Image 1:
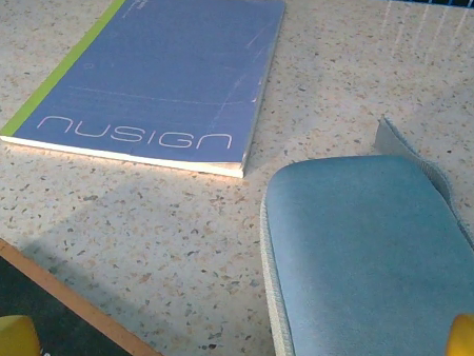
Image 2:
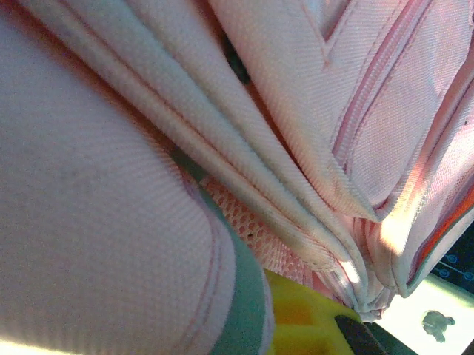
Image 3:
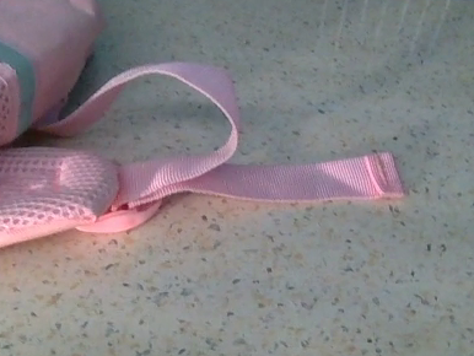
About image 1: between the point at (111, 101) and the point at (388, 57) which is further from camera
the point at (388, 57)
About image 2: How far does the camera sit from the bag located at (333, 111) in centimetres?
~11.4 centimeters
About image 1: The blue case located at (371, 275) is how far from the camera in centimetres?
~14.8 centimeters
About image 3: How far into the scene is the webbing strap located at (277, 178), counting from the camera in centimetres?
~23.3 centimeters
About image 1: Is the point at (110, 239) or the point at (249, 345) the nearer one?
the point at (249, 345)
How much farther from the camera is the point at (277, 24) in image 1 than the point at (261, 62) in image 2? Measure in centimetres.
25.7 centimeters
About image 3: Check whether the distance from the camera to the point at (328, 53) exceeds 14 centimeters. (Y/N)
Y
